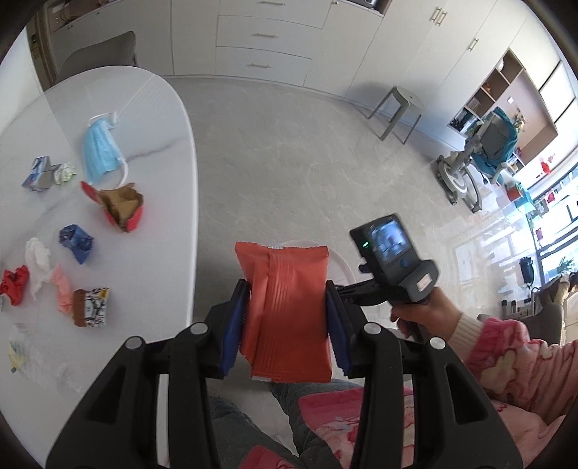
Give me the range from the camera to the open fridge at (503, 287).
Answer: Open fridge not visible.
I'm trying to tell which is farther from the camera, the surface at (278, 74) or the white table at (152, 119).
Answer: The surface at (278, 74).
How far would I have to move to get from the surface at (449, 92) to the stool at (404, 104) in a straight line?
Answer: Around 75.7 cm.
Give a pixel on an orange-red snack wrapper, and its distance along the optical axis in cm.
Answer: (289, 314), 9.8 cm
Say which is more distant from the camera: the surface at (142, 219) or the surface at (436, 218).
Answer: The surface at (436, 218).
Which one is closer to the lens, the surface at (215, 214) or the surface at (158, 189), in this image?
Answer: The surface at (158, 189).
